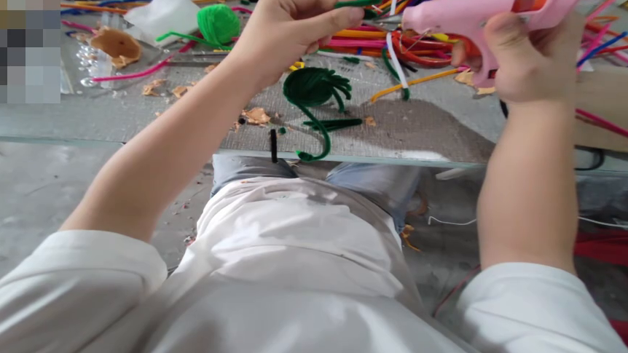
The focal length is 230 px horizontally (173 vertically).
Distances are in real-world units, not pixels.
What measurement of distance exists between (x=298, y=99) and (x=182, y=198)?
1.102 m

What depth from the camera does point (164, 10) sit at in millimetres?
290

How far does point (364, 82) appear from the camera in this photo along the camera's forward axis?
0.984 ft

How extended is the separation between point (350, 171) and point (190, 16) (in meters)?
0.479

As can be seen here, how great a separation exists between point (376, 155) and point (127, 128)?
29.7 cm

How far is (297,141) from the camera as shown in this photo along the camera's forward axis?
264 millimetres

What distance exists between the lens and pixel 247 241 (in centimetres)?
34.0

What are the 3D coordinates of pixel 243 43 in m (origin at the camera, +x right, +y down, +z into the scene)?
(-0.060, -0.151, 0.175)

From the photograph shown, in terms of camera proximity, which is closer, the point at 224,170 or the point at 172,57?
the point at 172,57

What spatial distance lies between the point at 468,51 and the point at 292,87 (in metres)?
0.167

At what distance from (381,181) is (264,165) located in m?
0.270

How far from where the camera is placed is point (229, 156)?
51.9 cm

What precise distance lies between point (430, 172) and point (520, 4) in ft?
4.034

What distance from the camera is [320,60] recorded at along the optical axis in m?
0.305

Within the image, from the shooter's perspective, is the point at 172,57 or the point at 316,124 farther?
the point at 172,57

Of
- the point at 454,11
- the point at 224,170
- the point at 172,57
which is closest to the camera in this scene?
the point at 454,11

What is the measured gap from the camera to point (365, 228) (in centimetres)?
39.4

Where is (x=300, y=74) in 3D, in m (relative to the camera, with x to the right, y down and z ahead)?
(-0.015, -0.148, 0.234)

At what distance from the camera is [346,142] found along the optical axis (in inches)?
10.57

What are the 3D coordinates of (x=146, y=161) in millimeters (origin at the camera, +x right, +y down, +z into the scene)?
(-149, -18, 196)

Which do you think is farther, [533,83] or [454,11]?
[533,83]

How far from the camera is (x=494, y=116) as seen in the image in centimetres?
30.1

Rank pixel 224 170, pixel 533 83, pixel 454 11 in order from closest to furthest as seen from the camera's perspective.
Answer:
pixel 454 11 < pixel 533 83 < pixel 224 170
